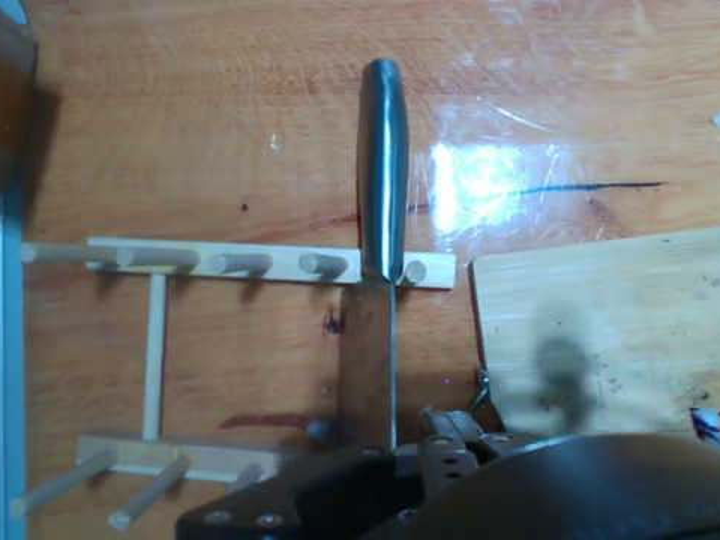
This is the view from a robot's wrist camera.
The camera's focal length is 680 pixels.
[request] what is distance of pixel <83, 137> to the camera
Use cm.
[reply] 41.0 cm
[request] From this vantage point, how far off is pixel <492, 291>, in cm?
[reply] 36.9 cm
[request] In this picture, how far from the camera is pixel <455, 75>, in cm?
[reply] 39.1 cm
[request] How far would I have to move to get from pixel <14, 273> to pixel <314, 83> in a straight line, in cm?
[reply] 21.9 cm
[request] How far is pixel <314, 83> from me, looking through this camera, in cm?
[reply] 39.8 cm
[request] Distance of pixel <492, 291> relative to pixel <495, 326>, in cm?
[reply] 1.9 cm
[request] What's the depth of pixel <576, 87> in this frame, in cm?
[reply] 38.5 cm
